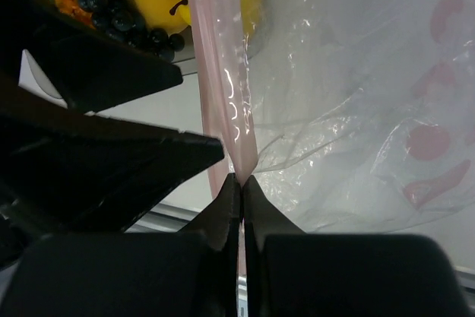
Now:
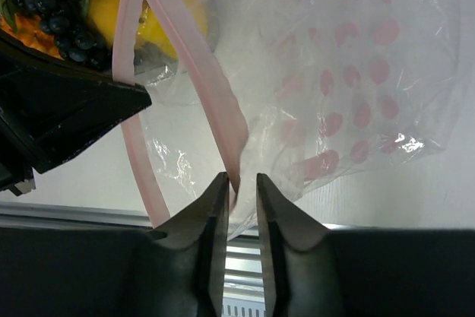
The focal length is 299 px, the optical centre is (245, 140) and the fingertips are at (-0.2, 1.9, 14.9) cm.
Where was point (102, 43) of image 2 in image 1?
[142, 25]
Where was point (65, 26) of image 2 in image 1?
[104, 3]
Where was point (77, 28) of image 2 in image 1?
[116, 6]
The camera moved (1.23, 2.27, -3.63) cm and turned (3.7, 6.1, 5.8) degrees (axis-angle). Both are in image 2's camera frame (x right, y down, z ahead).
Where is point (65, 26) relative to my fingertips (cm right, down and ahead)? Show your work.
Same point in image 1: (104, 3)
Lens distortion: small
With the camera's turn undone = (104, 3) rotated by (-3.7, -6.1, -5.8) degrees = (54, 35)
Parallax in x = 54 - 65 = -11 px
Pixels from centre = 54 - 245 = -191 px
Depth = (focal length × move right - pixels from centre × move ahead) / parallax = (299 × 1.23 - (-191) × (-3.63)) / (-11) = (367.77 - 693.33) / (-11) = -325.56 / (-11) = 29.6 cm
Right of the camera ≈ -18.1 cm
Down from the camera ≈ -11.5 cm
Offset = (right, down, depth) - fingertips = (-18.1, -11.5, 29.6) - (-0.2, 1.9, 14.9) = (-17.9, -13.4, 14.7) cm
Between the fingers? no
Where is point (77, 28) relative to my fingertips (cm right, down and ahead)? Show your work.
Same point in image 1: (116, 6)
Lens distortion: small
With the camera's turn undone = (116, 6) rotated by (-3.7, -6.1, -5.8) degrees = (68, 37)
Parallax in x = 68 - 77 = -9 px, too small to triangulate
Depth ≈ 30.1 cm
Right of the camera ≈ -17.1 cm
Down from the camera ≈ -11.5 cm
Offset = (right, down, depth) - fingertips = (-17.1, -11.5, 30.1) - (-0.2, 1.9, 14.9) = (-16.9, -13.4, 15.2) cm
Between the fingers? no
